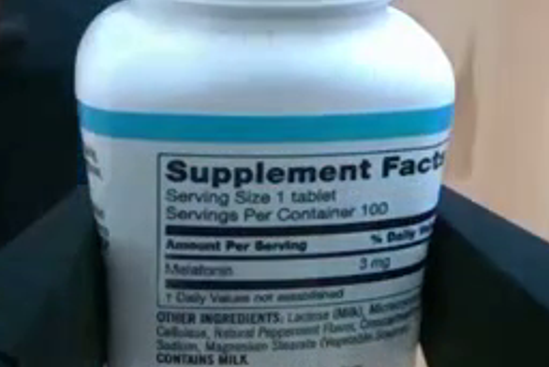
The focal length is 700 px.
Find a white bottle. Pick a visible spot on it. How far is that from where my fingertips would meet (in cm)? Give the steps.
Where the fingertips would meet: pixel (261, 211), depth ~ 10.9 cm
White bottle: pixel (269, 89), depth ~ 8.0 cm
Forward = object depth - fingertip depth = 8.0 - 10.9 = -2.9 cm
Right of the fingertips ~ -0.2 cm
Down from the fingertips ~ -1.9 cm
Straight-line distance = sqrt(forward**2 + right**2 + down**2) = sqrt((-2.9)**2 + (-0.2)**2 + (-1.9)**2) = 3.5 cm
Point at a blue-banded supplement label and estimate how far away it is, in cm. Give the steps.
Pixel: (262, 211)
Edge pixels: (109, 285), (418, 286)
Apparent size = sqrt((418 - 109)**2 + (286 - 285)**2) = 309 px
Physical size ~ 3.9 cm
Distance = focal length * physical size / apparent size = 700 * 3.9 / 309 = 8.8 cm
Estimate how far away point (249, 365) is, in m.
0.086
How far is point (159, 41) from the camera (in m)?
0.082
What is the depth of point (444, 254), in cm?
8.8
